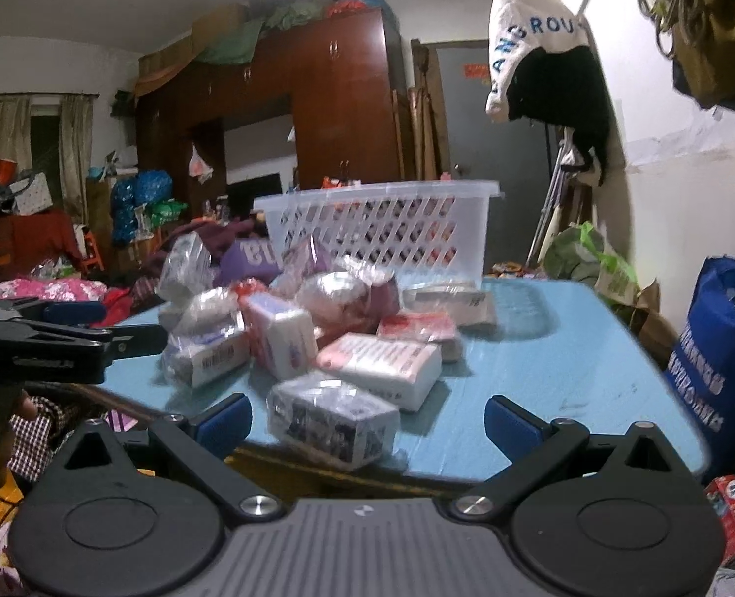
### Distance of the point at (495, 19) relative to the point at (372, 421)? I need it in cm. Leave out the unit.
149.1

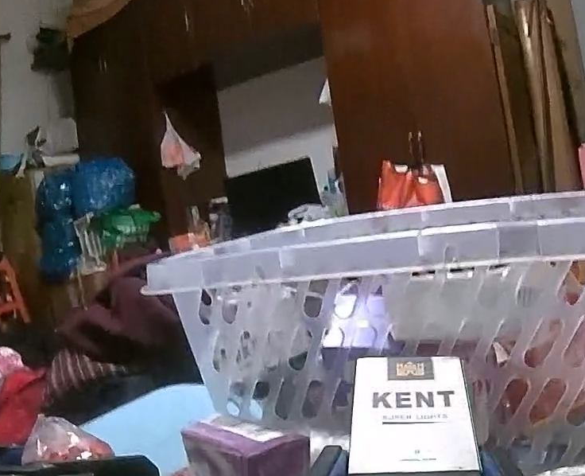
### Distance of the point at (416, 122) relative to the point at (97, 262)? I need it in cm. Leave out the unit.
188.1

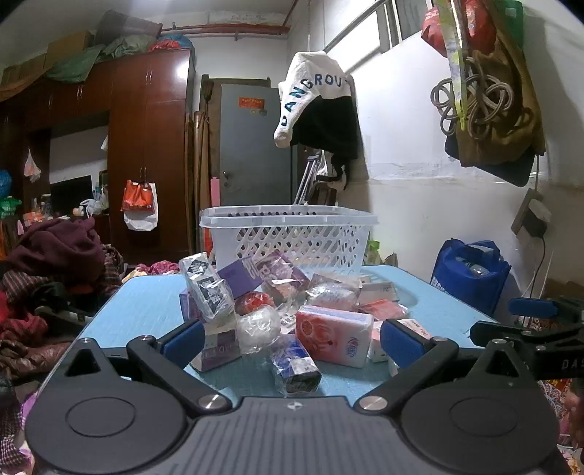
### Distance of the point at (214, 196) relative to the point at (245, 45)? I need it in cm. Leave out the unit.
192.6

